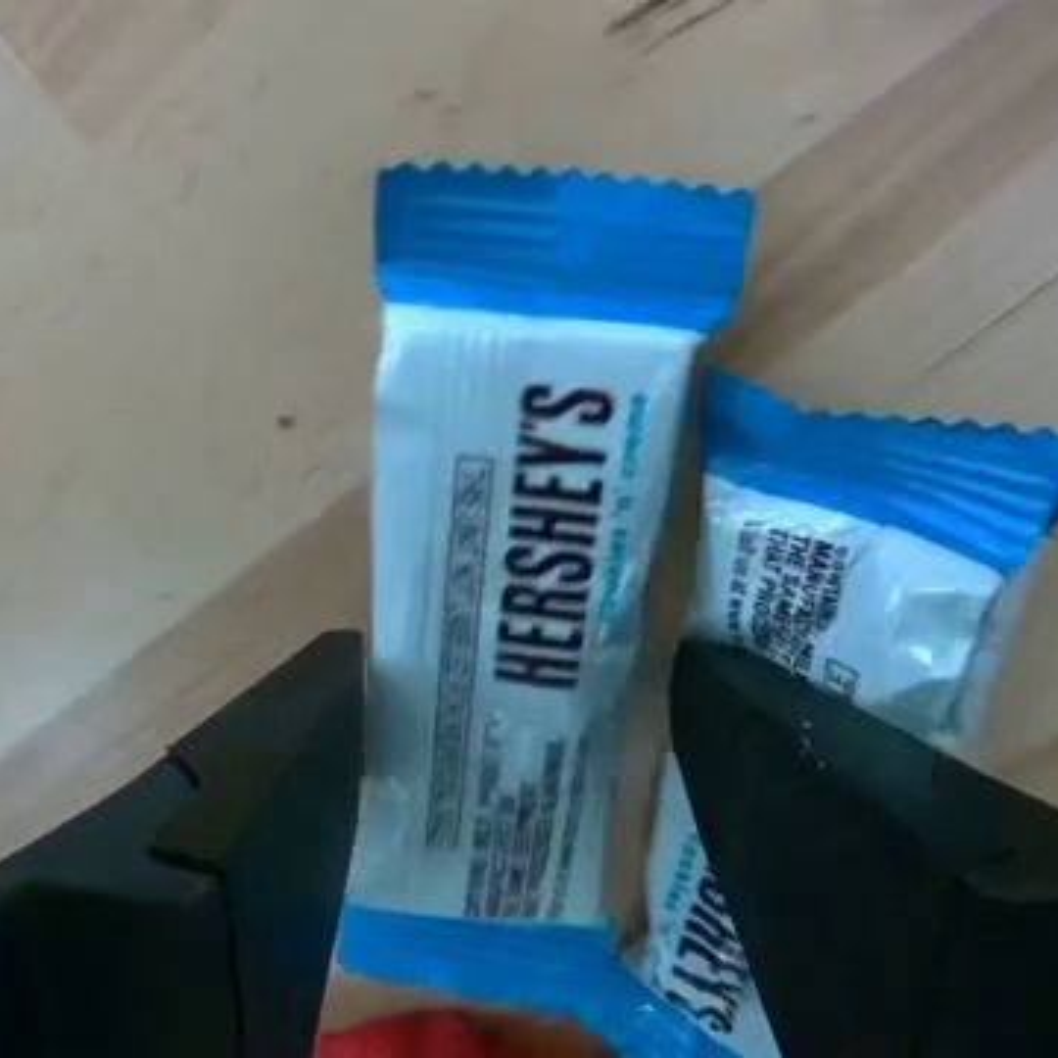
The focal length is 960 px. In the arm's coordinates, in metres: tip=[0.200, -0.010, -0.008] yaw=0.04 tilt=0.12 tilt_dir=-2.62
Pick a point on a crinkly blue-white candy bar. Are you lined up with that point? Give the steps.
Crinkly blue-white candy bar: pixel (521, 574)
Where the gripper would land: (549, 684)
Gap right in the picture ≈ -0.004 m
Gap up in the picture ≈ 0.019 m
Picture right, in the arm's axes = (cos(yaw), sin(yaw)) = (cos(0.04), sin(0.04)) = (0.999, 0.040)
Picture up, in the arm's axes = (-sin(yaw), cos(yaw)) = (-0.040, 0.999)
Move = gap right × picture right + gap up × picture up = -0.004 × (0.999, 0.040) + 0.019 × (-0.040, 0.999) = (-0.005, 0.019) m
Target = tip + move = (0.200, -0.010) + (-0.005, 0.019) = (0.195, 0.009) m
Length of the move = √((-0.005)² + 0.019²) = 0.01965 m
Lined up (within 0.02 m)? 0.01965 < 0.02, so yes
